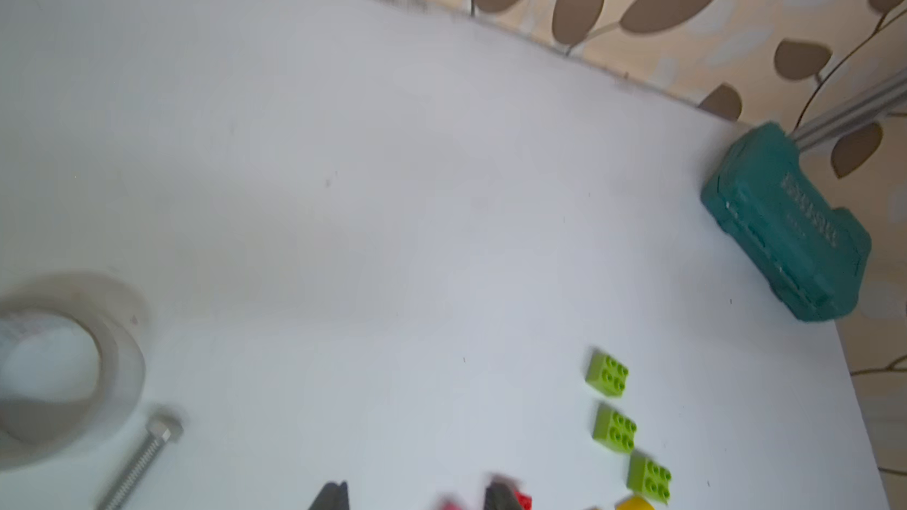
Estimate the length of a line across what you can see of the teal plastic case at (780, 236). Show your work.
Actual size: about 14.0 cm
Opposite edges: (752, 260), (825, 200)
Apparent size = sqrt((825 - 752)^2 + (260 - 200)^2) = 94 px
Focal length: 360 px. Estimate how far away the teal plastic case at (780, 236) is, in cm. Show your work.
Distance from the camera = focal length * actual size / apparent size = 360 * 14.0 / 94 = 53.6 cm
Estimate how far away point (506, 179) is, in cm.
42.6
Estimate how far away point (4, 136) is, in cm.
27.9
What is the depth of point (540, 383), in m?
0.370
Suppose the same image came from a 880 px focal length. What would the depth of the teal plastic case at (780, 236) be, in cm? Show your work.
Distance from the camera = focal length * actual size / apparent size = 880 * 14.0 / 94 = 131.1 cm
